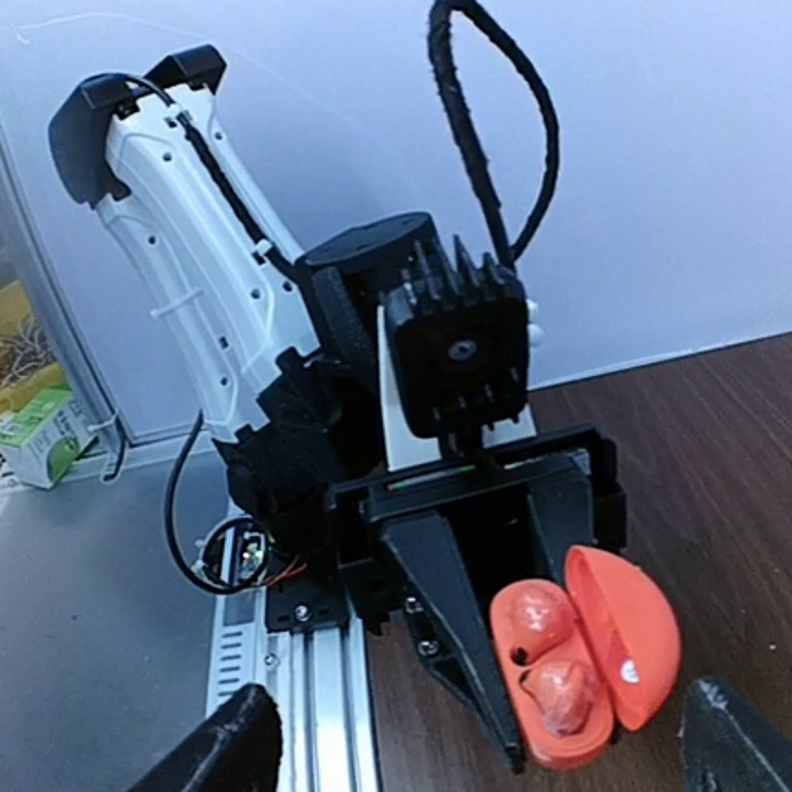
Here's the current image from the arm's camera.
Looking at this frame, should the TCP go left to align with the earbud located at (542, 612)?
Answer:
no
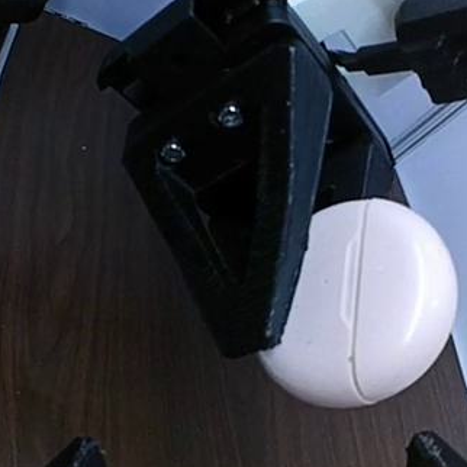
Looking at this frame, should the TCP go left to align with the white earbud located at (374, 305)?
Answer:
no
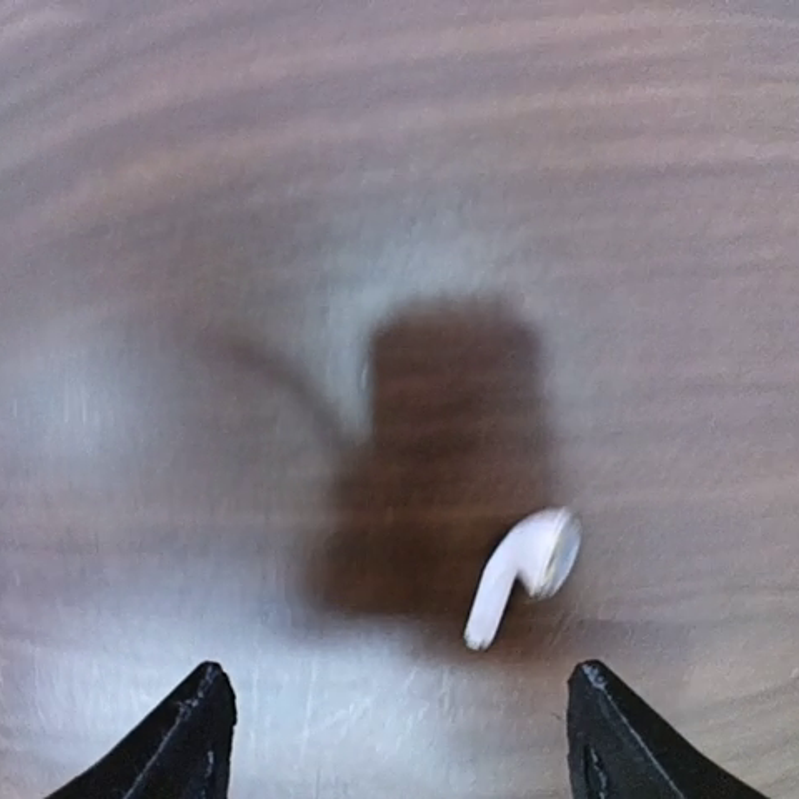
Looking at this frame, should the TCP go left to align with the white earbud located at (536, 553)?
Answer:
no
